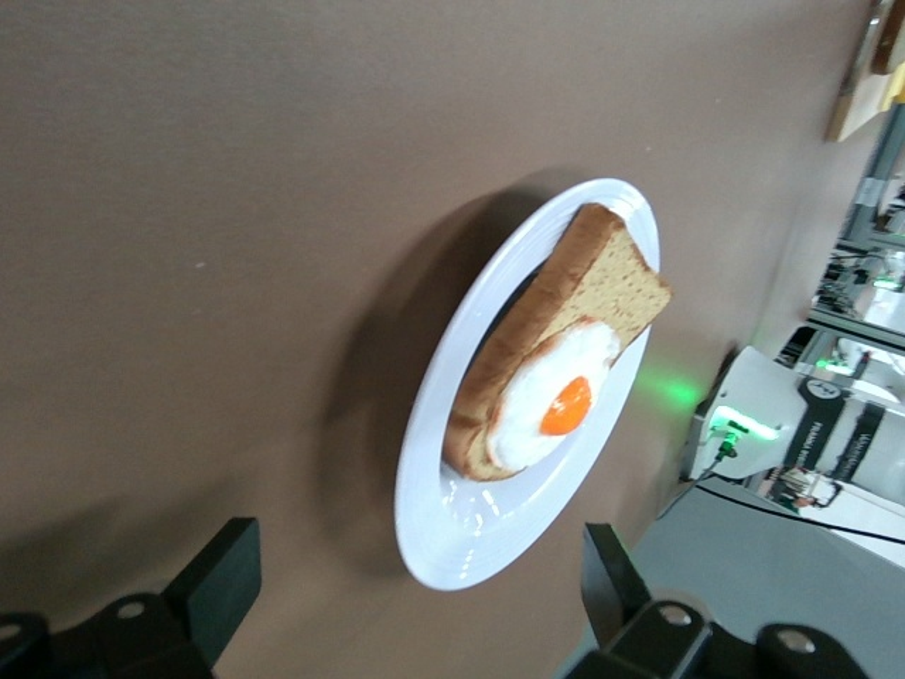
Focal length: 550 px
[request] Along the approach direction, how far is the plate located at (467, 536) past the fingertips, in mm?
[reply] About 112 millimetres, forward only.
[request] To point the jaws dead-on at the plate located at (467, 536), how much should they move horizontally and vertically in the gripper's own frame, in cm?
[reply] Move the gripper 1.5 centimetres to the right and 4.5 centimetres down.
